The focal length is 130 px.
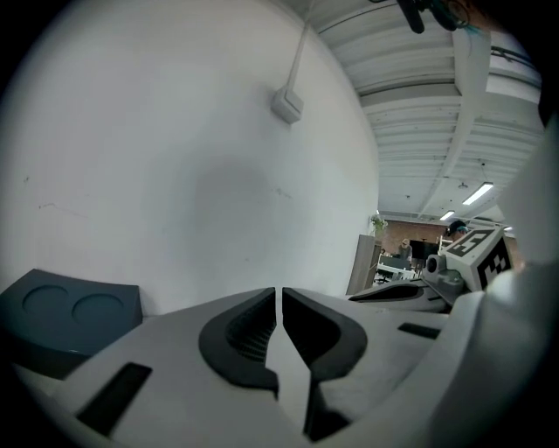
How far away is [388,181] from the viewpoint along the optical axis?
9.041ft

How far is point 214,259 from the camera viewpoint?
0.822ft

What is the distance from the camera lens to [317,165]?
46.7 centimetres

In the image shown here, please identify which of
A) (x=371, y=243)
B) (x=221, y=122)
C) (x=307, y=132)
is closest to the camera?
(x=221, y=122)

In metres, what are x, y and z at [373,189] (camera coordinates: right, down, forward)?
(1.149, -0.426, 1.390)

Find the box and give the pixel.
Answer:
[61, 314]

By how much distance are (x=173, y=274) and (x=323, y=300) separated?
0.844ft

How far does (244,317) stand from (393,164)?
3.37 meters

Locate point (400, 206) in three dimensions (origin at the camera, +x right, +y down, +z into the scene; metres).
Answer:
(4.762, -0.681, 4.103)

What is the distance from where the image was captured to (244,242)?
11.63 inches

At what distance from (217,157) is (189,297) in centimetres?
28.7

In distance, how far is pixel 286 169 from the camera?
14.16 inches

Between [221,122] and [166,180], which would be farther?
[221,122]

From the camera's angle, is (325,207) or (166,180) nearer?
(166,180)

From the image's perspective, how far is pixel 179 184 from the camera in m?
0.19

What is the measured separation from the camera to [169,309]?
0.19 m

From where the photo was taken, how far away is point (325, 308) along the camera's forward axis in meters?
0.07

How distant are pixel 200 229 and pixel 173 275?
3.97 inches
